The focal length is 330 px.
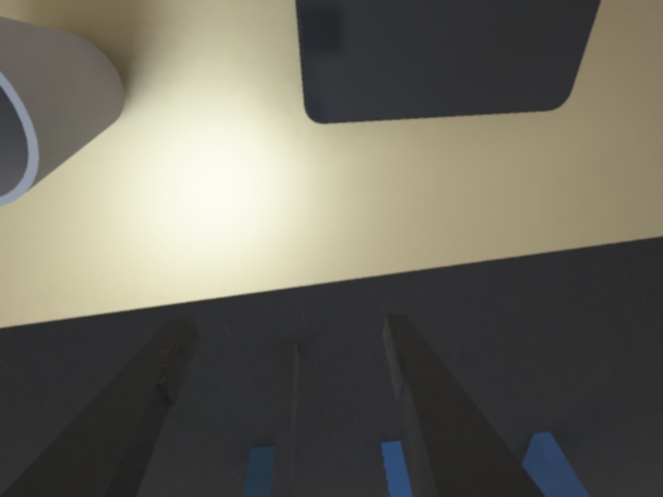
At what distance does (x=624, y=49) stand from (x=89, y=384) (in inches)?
85.83

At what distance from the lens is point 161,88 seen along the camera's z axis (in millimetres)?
175

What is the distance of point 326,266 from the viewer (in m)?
0.24

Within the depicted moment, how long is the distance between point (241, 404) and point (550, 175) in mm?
1952

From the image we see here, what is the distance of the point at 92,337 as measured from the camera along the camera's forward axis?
147.9 cm

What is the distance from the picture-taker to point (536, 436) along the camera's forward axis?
2134mm

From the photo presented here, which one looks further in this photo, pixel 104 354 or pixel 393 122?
pixel 104 354

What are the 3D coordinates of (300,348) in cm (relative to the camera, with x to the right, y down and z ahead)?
(-14.9, 48.9, 159.2)

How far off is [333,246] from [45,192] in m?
0.18

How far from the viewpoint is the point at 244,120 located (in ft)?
0.61

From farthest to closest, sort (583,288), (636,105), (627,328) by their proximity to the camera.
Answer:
(627,328) > (583,288) > (636,105)

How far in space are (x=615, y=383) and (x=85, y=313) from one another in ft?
8.46

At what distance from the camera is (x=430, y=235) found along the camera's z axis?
0.768 ft

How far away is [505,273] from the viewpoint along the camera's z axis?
140.6 cm

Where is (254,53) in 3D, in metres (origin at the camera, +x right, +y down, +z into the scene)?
(-0.040, -0.101, 0.168)

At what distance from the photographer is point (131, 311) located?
140.8 cm

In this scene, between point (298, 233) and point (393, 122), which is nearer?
point (393, 122)

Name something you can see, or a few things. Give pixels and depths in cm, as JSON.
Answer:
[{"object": "cup", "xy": [50, 101], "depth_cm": 11.5}, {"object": "phone", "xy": [438, 57], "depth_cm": 16.7}]
